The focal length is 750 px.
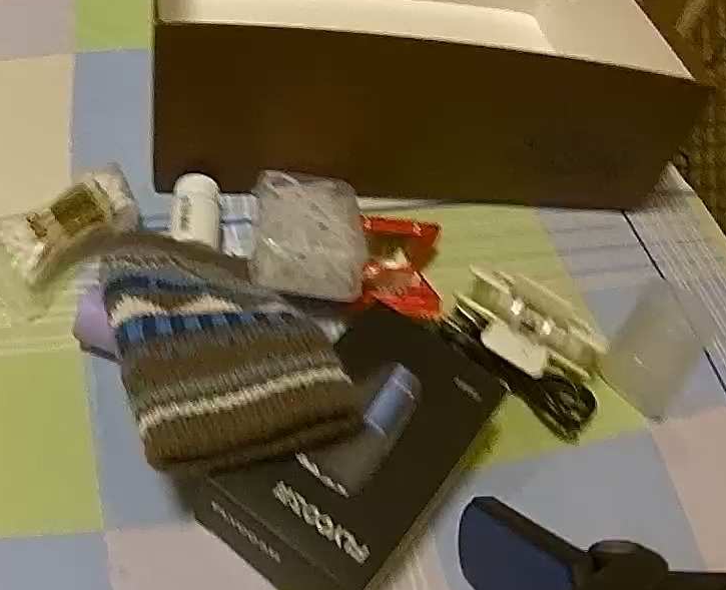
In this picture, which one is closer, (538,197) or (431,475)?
(431,475)

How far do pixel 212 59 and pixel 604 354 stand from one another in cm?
26.0

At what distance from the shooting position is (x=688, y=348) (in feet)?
1.416

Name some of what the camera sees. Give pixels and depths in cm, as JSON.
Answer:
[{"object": "black box", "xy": [354, 488], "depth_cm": 28.3}, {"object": "striped beanie", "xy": [215, 368], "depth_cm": 28.6}]

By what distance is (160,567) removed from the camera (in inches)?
11.30

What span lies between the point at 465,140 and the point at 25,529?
30.9cm

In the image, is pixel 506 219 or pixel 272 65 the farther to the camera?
pixel 506 219

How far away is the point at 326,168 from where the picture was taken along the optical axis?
43.0 centimetres

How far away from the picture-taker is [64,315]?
0.355 metres

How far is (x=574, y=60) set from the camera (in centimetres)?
38.2

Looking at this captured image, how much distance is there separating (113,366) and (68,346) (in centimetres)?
2.6

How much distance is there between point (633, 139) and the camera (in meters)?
0.433

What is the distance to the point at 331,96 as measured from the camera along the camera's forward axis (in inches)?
15.22

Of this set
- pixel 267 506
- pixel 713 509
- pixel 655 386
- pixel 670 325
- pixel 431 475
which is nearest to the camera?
pixel 267 506

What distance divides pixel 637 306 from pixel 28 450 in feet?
1.169

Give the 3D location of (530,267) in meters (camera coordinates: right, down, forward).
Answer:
(0.102, -0.017, 0.445)

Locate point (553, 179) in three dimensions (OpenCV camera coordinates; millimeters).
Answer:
(121, -72, 456)

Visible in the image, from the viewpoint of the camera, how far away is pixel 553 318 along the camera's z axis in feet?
1.255
